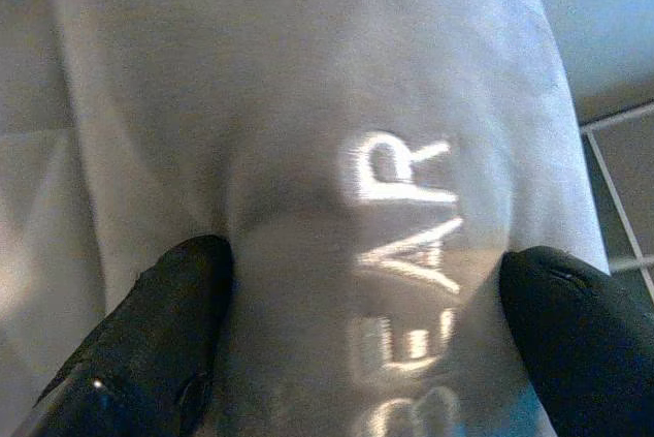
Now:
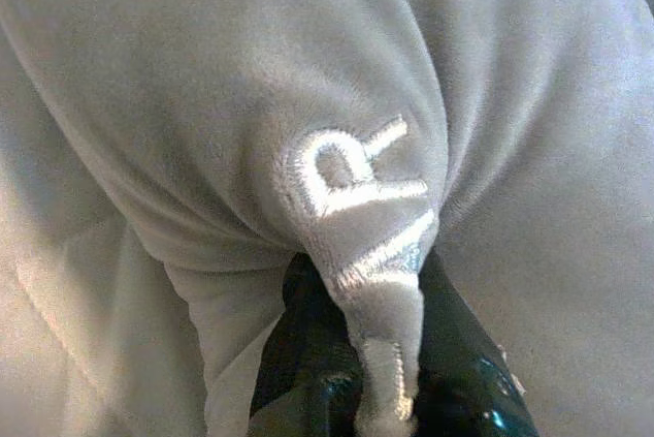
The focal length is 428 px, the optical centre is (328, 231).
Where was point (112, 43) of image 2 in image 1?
out of view
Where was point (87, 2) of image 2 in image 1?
out of view
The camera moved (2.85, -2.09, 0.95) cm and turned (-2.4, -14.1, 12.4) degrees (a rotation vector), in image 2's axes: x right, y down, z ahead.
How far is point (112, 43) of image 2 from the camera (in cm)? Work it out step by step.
In image 1: out of view, so can't triangulate
Depth by eye ≈ 7.2 cm
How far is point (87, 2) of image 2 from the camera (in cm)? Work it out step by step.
In image 1: out of view, so can't triangulate
Depth by eye ≈ 7.2 cm
